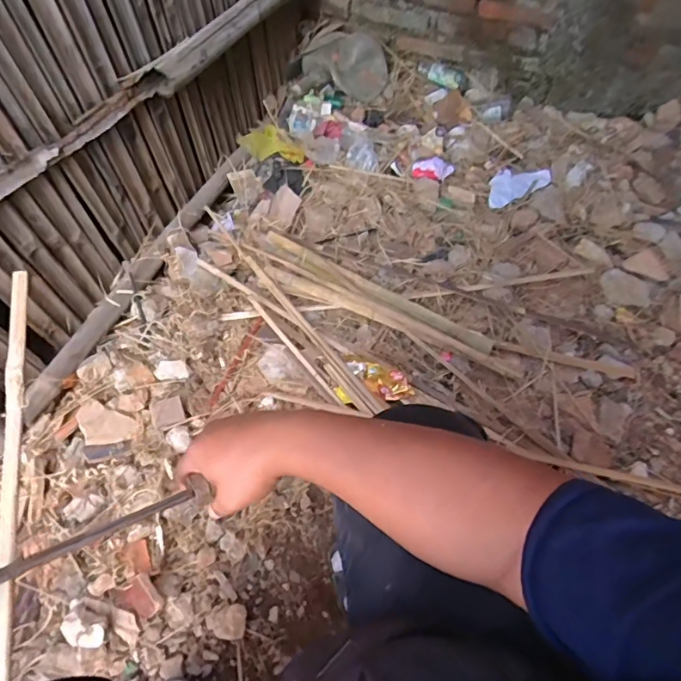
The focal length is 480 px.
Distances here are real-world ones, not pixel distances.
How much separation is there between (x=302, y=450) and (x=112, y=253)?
77.8 cm

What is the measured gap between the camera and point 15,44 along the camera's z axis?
2.360 ft

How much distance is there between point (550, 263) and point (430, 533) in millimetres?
874

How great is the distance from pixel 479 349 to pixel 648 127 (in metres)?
1.031

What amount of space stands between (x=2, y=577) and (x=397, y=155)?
4.007ft

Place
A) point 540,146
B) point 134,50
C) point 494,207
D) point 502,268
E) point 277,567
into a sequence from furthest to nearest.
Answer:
point 540,146, point 494,207, point 502,268, point 134,50, point 277,567

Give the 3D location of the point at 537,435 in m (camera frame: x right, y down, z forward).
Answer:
(0.356, 0.172, 0.873)

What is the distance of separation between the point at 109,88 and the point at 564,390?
1017 millimetres

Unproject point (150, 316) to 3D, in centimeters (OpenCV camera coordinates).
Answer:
(-38.8, -4.8, 98.5)

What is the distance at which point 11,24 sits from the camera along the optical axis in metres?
0.708

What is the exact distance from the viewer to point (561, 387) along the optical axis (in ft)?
3.001

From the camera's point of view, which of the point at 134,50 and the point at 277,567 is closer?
the point at 277,567

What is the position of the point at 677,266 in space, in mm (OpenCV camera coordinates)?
(726, -160, 1042)

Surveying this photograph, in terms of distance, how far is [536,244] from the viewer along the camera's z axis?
1116 mm

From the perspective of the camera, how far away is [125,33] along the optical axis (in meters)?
0.892

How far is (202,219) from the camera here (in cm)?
115.5

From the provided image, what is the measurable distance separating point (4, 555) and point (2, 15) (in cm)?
74.0

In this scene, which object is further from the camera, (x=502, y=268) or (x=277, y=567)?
(x=502, y=268)

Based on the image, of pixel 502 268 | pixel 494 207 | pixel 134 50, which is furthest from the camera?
pixel 494 207

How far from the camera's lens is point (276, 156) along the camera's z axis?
131.6 centimetres

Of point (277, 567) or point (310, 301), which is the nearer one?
point (277, 567)

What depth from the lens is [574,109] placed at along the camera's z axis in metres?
1.452

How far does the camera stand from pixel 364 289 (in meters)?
1.030
